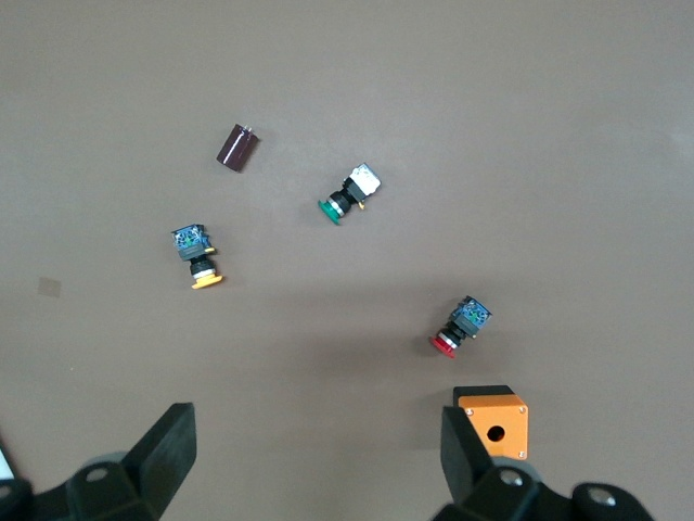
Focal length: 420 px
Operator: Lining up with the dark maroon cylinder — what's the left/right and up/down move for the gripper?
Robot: 4.6 in left and 6.5 in up
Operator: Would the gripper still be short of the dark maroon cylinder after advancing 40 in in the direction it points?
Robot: no
